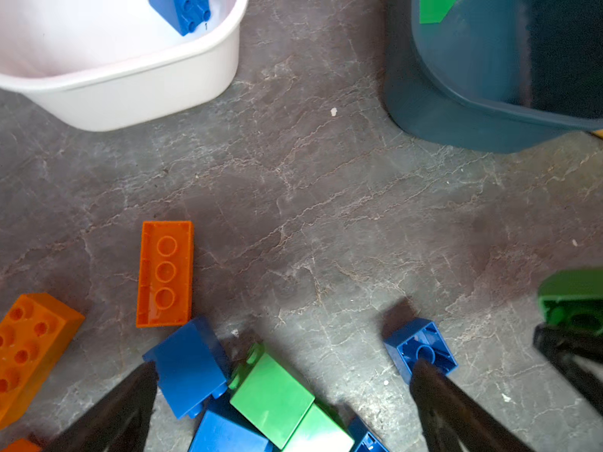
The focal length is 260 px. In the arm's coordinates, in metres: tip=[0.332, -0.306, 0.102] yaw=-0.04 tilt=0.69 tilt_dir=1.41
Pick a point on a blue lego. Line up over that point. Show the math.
Blue lego: at (188, 358)
Spot straight below the gripper: (268, 334)
Error right in the image ~ -0.048 m
Error up in the image ~ -0.006 m
Image right, in the arm's axes = (cos(yaw), sin(yaw)) = (cos(-0.04), sin(-0.04)) = (0.999, -0.040)
Image up, in the arm's axes = (-sin(yaw), cos(yaw)) = (0.040, 0.999)
Move = error right * image right + error up * image up = -0.048 * (0.999, -0.040) + (-0.006) * (0.040, 0.999) = (-0.048, -0.004) m
New position = tip + move = (0.332, -0.306) + (-0.048, -0.004) = (0.284, -0.310) m
Distance to move = sqrt((-0.048)**2 + (-0.004)**2) = 0.048 m
Lined up before the move (within 0.02 m)? 0.048 >= 0.02, so no
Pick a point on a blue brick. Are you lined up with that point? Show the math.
Blue brick: at (226, 437)
Spot straight below the gripper: (268, 334)
Error right in the image ~ -0.024 m
Error up in the image ~ -0.045 m
Image right, in the arm's axes = (cos(yaw), sin(yaw)) = (cos(-0.04), sin(-0.04)) = (0.999, -0.040)
Image up, in the arm's axes = (-sin(yaw), cos(yaw)) = (0.040, 0.999)
Move = error right * image right + error up * image up = -0.024 * (0.999, -0.040) + (-0.045) * (0.040, 0.999) = (-0.026, -0.044) m
New position = tip + move = (0.332, -0.306) + (-0.026, -0.044) = (0.306, -0.350) m
Distance to move = sqrt((-0.026)**2 + (-0.044)**2) = 0.051 m
Lined up (within 0.02 m)? 0.051 >= 0.02, so no
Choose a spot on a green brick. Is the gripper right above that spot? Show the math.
Green brick: at (270, 397)
Spot straight below the gripper: (268, 334)
Error right in the image ~ -0.001 m
Error up in the image ~ -0.028 m
Image right, in the arm's axes = (cos(yaw), sin(yaw)) = (cos(-0.04), sin(-0.04)) = (0.999, -0.040)
Image up, in the arm's axes = (-sin(yaw), cos(yaw)) = (0.040, 0.999)
Move = error right * image right + error up * image up = -0.001 * (0.999, -0.040) + (-0.028) * (0.040, 0.999) = (-0.002, -0.028) m
New position = tip + move = (0.332, -0.306) + (-0.002, -0.028) = (0.330, -0.334) m
Distance to move = sqrt((-0.002)**2 + (-0.028)**2) = 0.028 m
Lined up (within 0.02 m)? 0.028 >= 0.02, so no
